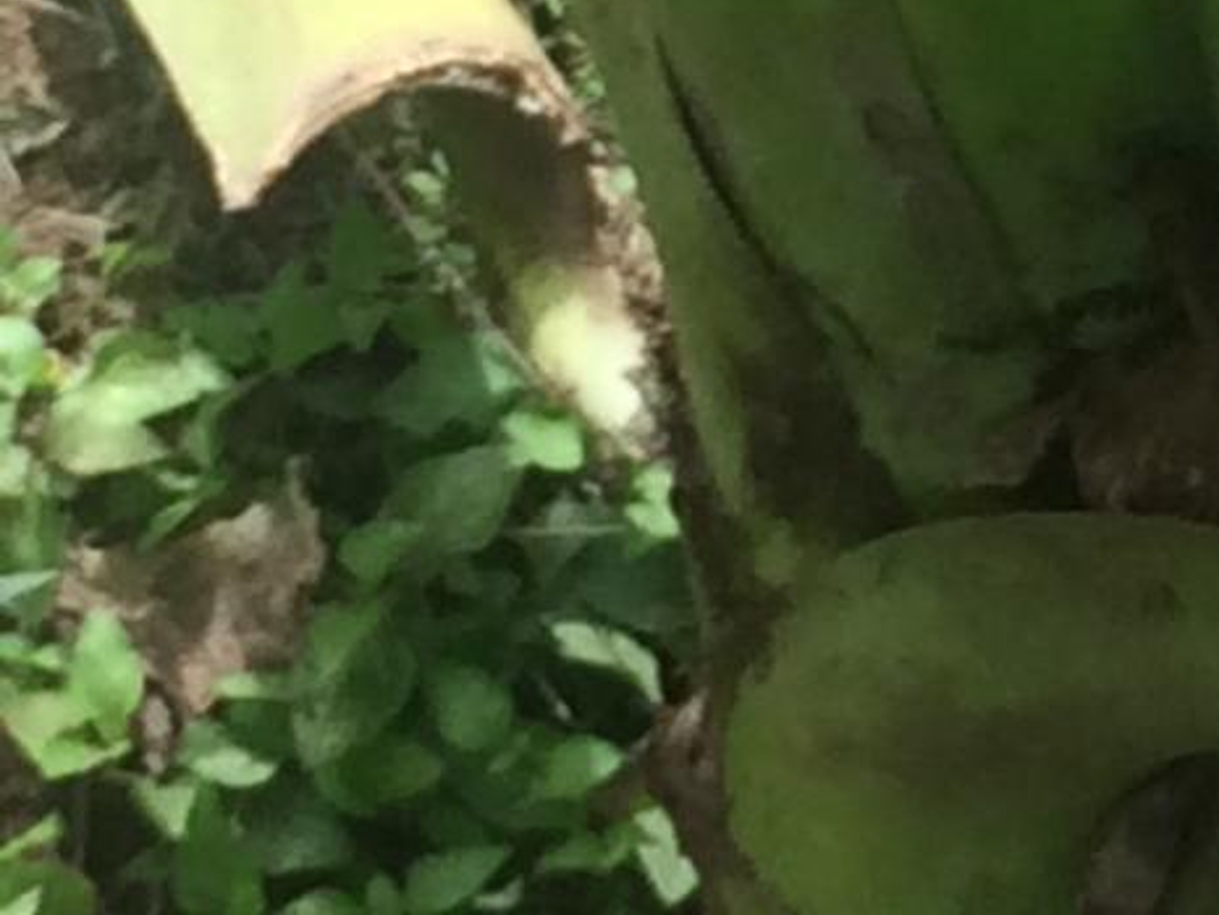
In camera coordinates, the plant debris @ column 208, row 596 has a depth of 107.2 cm.
